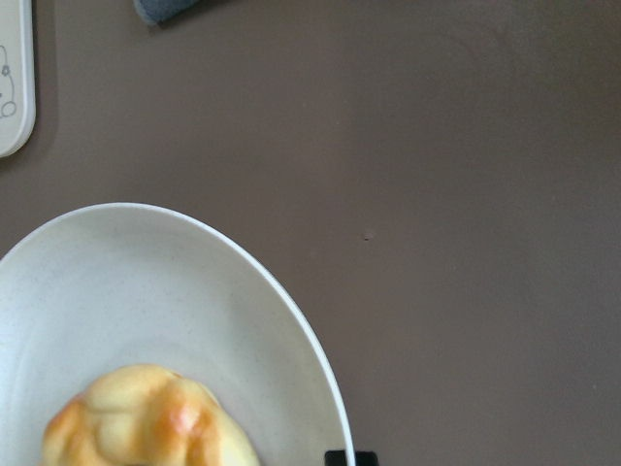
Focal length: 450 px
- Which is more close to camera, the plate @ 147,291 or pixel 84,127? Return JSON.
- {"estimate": "plate @ 147,291"}
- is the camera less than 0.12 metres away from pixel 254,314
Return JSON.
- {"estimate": false}
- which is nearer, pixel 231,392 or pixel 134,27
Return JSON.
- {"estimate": "pixel 231,392"}
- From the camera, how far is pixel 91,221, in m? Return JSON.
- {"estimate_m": 0.199}
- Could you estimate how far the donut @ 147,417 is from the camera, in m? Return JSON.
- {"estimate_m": 0.187}
